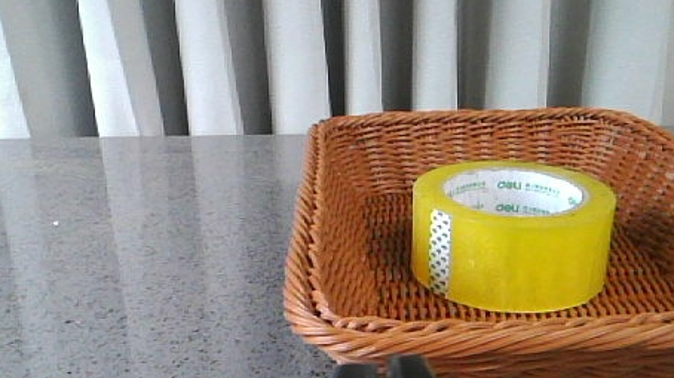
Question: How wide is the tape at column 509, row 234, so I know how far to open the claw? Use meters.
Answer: 0.105m.

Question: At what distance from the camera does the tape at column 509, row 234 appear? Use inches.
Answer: 14.3in.

